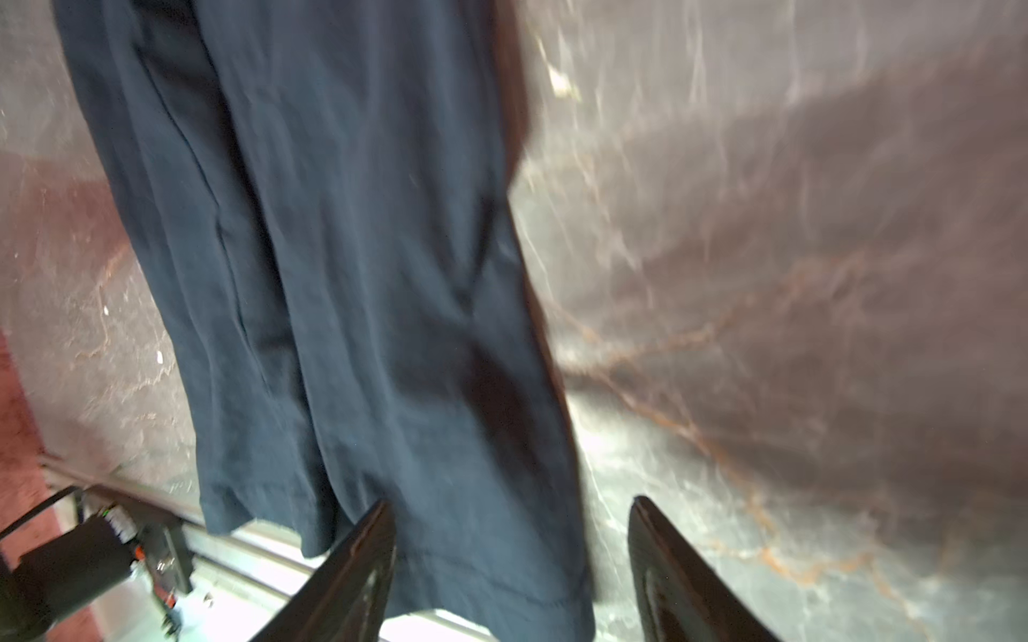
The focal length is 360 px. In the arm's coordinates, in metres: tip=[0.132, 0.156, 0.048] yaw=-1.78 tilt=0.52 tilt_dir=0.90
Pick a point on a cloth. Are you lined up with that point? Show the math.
Cloth: at (333, 277)
Spot straight below the gripper: (559, 443)
Error right in the image ~ -0.096 m
Error up in the image ~ 0.050 m
Image right, in the arm's axes = (cos(yaw), sin(yaw)) = (cos(-1.78), sin(-1.78)) = (-0.208, -0.978)
Image up, in the arm's axes = (-sin(yaw), cos(yaw)) = (0.978, -0.208)
Move = error right * image right + error up * image up = -0.096 * (-0.208, -0.978) + 0.050 * (0.978, -0.208) = (0.069, 0.083) m
New position = tip + move = (0.132, 0.156) + (0.069, 0.083) = (0.201, 0.239) m
Length of the move = sqrt(0.069**2 + 0.083**2) = 0.108 m
Lined up (within 0.02 m)? 0.108 >= 0.02, so no
